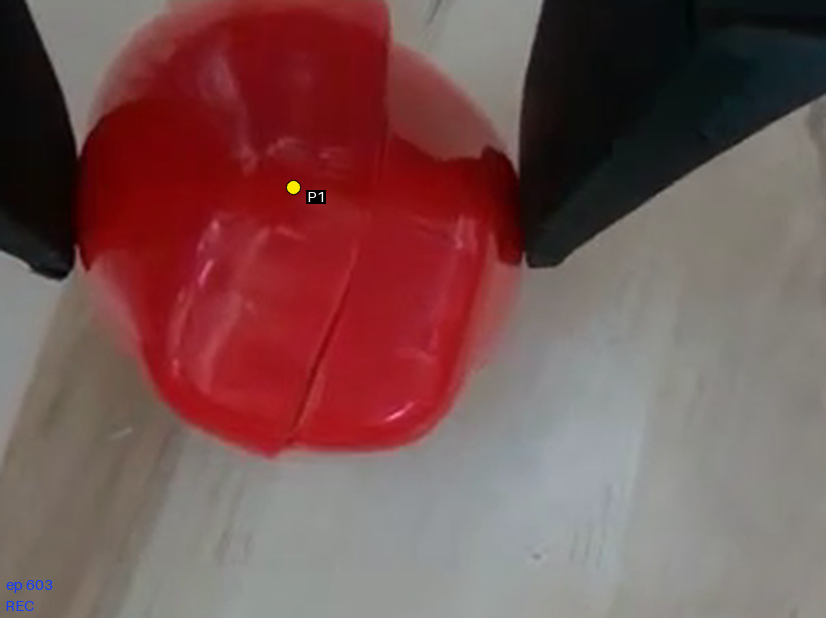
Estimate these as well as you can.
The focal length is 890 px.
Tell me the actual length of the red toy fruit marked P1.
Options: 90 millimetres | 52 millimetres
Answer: 52 millimetres
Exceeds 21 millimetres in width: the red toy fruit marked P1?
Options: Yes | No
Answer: Yes
